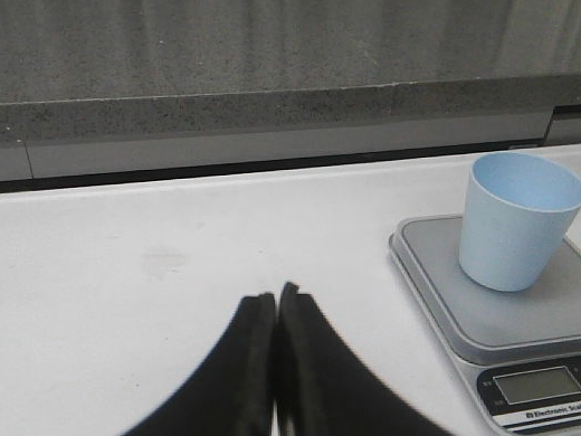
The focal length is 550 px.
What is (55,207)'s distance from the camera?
0.524 m

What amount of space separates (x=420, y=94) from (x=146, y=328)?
0.360 metres

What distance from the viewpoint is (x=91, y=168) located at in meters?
0.554

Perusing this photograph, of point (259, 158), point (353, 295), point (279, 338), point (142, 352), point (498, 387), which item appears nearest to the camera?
point (279, 338)

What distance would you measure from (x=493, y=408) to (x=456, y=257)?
0.407 feet

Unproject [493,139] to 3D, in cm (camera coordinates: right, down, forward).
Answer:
(24.0, -9.3, 66.1)

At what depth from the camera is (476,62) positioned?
62.6 centimetres

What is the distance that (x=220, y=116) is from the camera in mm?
539

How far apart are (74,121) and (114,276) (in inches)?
6.27

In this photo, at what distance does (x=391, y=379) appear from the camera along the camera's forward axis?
0.386 m

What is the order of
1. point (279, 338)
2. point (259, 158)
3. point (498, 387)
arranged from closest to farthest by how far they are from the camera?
point (279, 338) → point (498, 387) → point (259, 158)

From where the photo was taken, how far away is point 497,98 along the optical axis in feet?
1.989

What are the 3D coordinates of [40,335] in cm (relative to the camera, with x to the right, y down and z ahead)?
(-18.1, 8.5, 39.9)

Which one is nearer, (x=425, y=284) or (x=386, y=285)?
(x=425, y=284)

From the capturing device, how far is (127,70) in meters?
0.555

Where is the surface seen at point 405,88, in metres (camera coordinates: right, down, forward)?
(0.117, -0.132, 0.564)

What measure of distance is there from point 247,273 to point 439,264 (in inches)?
6.13

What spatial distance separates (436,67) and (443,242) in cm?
23.9

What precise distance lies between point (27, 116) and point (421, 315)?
0.385 meters

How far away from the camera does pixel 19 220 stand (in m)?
0.504

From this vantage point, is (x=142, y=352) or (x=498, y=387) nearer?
(x=498, y=387)

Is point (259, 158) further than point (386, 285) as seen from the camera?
Yes

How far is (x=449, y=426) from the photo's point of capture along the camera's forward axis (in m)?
0.359
